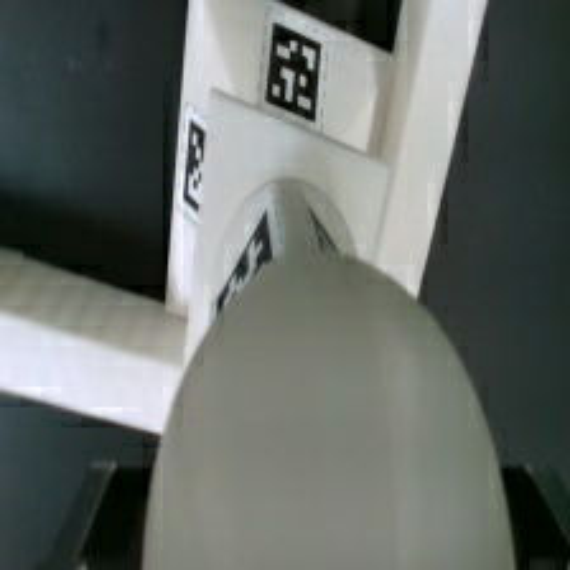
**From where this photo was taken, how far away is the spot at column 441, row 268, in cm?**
20.1cm.

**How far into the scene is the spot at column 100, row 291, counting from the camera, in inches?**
7.2in.

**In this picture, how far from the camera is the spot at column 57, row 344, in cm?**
16.2cm.

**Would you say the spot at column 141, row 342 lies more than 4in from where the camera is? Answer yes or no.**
Yes.

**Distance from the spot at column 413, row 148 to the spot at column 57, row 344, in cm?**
14.7cm.

